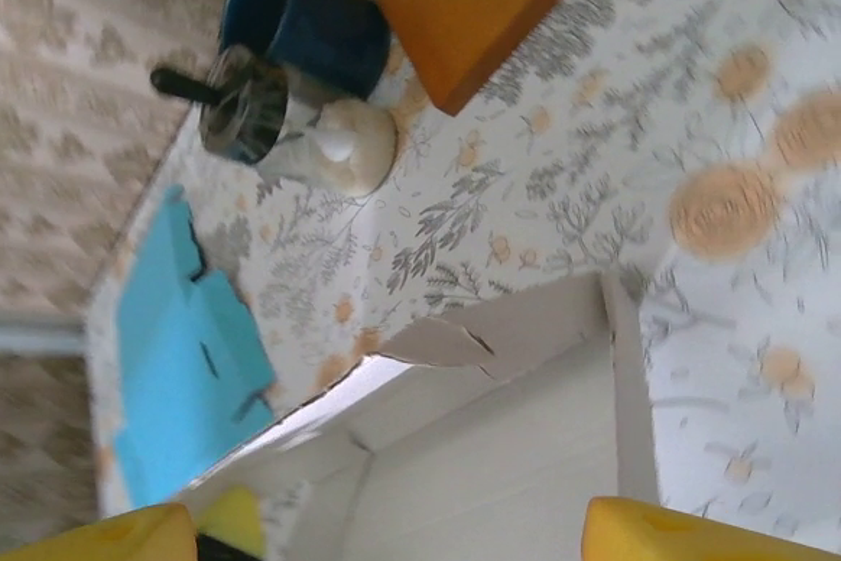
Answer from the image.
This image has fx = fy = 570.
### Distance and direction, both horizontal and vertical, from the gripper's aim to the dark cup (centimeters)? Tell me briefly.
Shift it 4.3 cm left and 9.0 cm up.

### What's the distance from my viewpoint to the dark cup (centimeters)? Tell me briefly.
Somewhere near 33.8 cm.

